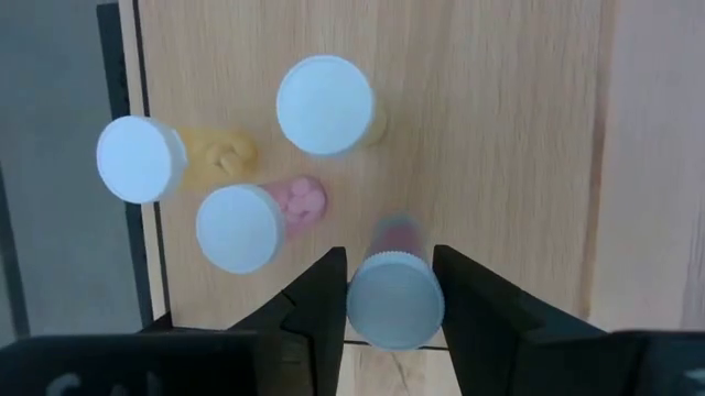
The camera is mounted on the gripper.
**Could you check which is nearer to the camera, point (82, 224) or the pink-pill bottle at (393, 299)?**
The pink-pill bottle at (393, 299) is closer.

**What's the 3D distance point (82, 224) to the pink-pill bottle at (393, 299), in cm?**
It comes to 148.8 centimeters.

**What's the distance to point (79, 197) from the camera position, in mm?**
Roughly 1211 millimeters.

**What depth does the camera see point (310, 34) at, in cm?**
15.1 centimeters.

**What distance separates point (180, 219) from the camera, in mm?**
It's about 177 millimeters away.

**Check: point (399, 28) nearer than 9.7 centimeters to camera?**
no

